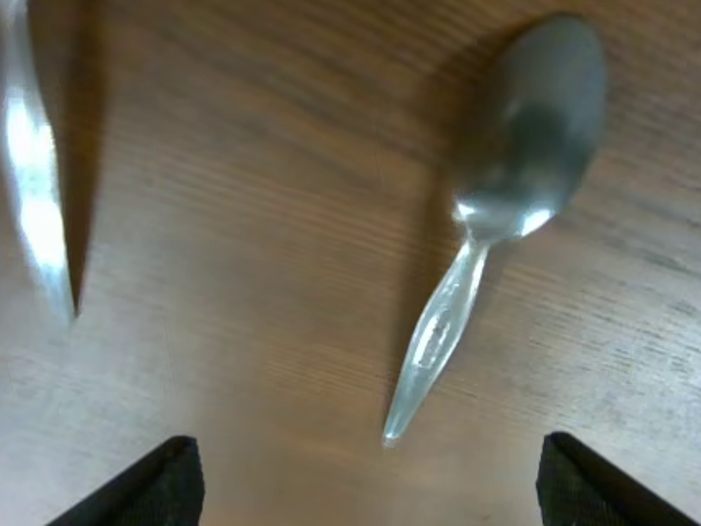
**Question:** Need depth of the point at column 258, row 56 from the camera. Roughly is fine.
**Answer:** About 12 centimetres.

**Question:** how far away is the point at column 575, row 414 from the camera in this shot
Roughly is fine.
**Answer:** About 16 centimetres.

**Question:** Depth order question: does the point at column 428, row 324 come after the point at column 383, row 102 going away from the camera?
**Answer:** Yes.

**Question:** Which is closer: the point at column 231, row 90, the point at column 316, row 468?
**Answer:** The point at column 231, row 90.

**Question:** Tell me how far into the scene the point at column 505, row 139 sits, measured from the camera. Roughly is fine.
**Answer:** About 11 centimetres.

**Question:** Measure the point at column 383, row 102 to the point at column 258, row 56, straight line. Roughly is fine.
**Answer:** About 3 centimetres.

